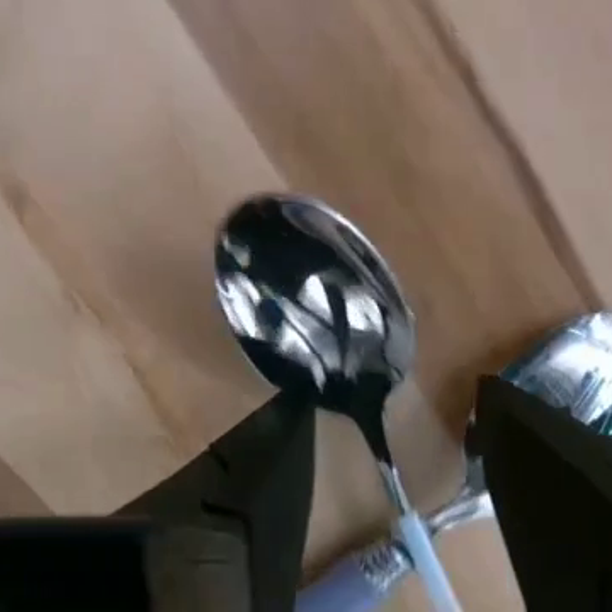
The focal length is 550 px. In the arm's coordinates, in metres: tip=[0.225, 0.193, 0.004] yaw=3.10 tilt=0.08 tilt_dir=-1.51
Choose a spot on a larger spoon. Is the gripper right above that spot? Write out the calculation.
Larger spoon: at (310, 332)
Where the gripper would land: (400, 399)
Offset right in the picture ≈ -0.018 m
Offset up in the picture ≈ 0.014 m
Picture right, in the arm's axes = (cos(yaw), sin(yaw)) = (cos(3.10), sin(3.10)) = (-0.999, 0.042)
Picture up, in the arm's axes = (-sin(yaw), cos(yaw)) = (-0.042, -0.999)
Move = offset right · picture right + offset up · picture up = -0.018 · (-0.999, 0.042) + 0.014 · (-0.042, -0.999) = (0.017, -0.015) m
Target = tip + move = (0.225, 0.193) + (0.017, -0.015) = (0.242, 0.178) m
Distance to move = √(0.017² + (-0.015)²) = 0.023 m
Lined up (within 0.02 m)? 0.023 ≥ 0.02, so no
